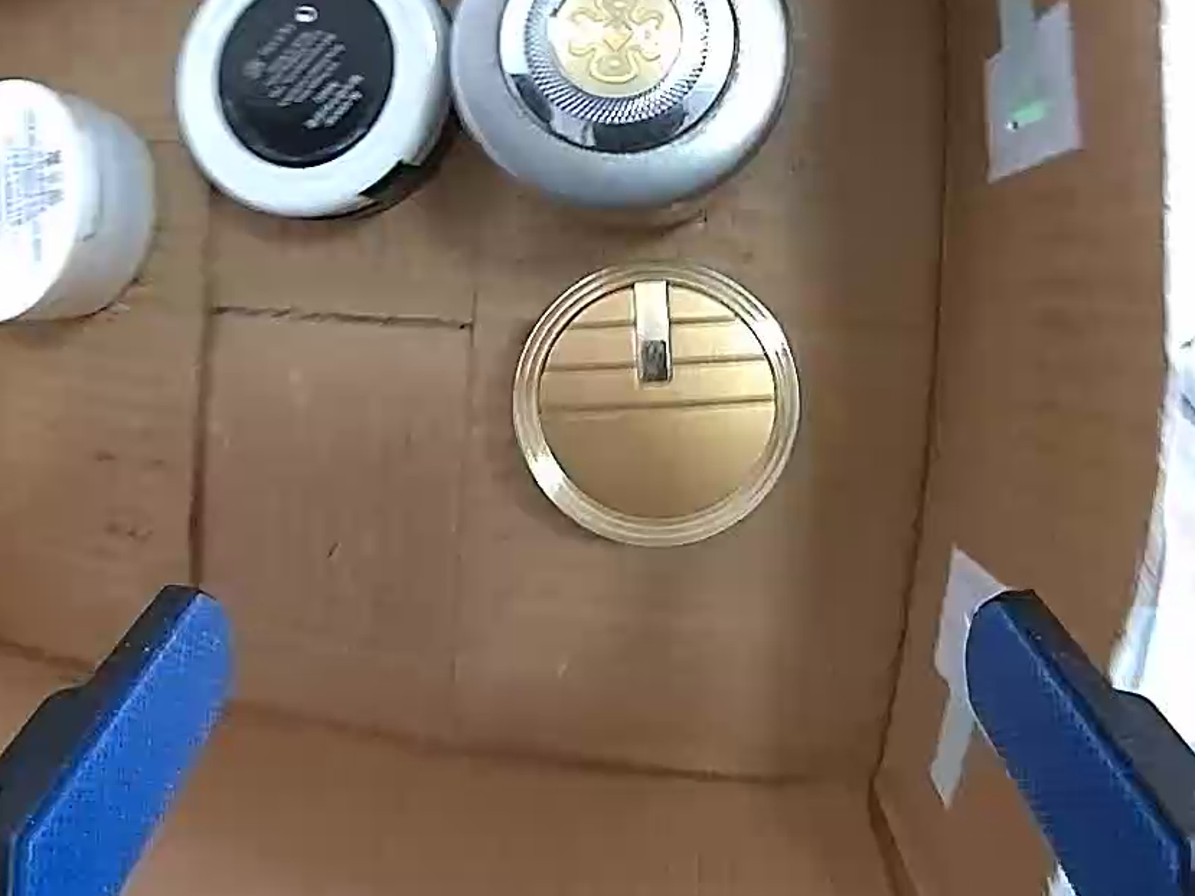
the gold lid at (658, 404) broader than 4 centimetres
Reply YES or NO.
YES

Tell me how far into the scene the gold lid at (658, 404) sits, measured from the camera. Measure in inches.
~7.6 inches

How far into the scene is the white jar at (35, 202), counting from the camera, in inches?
~7.8 inches

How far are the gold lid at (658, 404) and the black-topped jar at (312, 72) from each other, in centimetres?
~11.5 centimetres

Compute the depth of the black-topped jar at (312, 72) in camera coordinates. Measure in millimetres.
~204 millimetres

